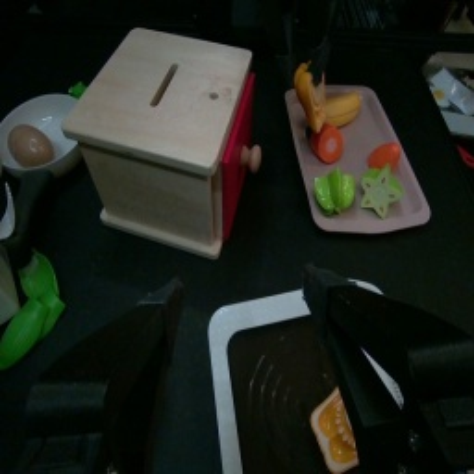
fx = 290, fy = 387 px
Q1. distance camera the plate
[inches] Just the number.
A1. 11.0

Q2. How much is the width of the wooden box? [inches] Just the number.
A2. 6.1

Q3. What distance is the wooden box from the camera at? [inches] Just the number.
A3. 10.6

